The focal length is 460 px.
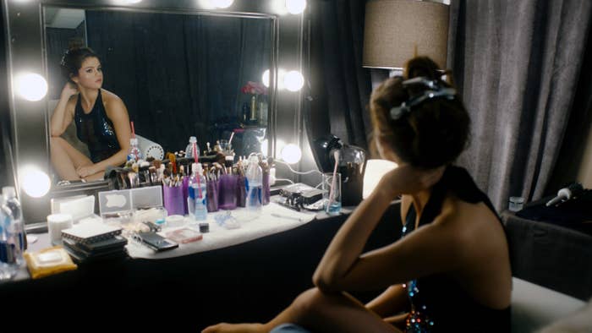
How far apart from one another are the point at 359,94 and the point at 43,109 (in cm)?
144

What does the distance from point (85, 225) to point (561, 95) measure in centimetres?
185

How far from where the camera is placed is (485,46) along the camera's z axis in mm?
2068

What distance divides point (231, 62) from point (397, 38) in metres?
0.75

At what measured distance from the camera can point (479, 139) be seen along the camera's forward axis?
214 cm

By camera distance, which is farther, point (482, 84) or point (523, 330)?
point (482, 84)

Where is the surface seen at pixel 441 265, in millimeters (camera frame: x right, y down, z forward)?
(328, 225, 1031)

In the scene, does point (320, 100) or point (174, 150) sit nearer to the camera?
point (174, 150)

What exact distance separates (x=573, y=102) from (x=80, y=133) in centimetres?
195

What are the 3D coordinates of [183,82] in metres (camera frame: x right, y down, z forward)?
(-0.46, -0.35, 1.87)

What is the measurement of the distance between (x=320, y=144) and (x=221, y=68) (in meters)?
0.55

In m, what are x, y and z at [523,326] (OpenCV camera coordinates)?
(0.59, 0.41, 1.18)

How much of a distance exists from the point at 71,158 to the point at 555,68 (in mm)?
1927

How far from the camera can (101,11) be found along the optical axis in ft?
5.46

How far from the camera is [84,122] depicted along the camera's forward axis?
65.8 inches

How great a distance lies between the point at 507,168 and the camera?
2.02m

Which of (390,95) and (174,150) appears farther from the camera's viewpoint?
(174,150)

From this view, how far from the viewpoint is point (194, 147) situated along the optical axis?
1918mm

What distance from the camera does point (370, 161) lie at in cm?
213

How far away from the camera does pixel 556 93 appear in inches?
73.5

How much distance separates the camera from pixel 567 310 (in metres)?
1.21

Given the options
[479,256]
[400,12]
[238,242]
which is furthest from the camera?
[400,12]

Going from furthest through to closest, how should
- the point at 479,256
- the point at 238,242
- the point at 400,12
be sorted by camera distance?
the point at 400,12, the point at 238,242, the point at 479,256
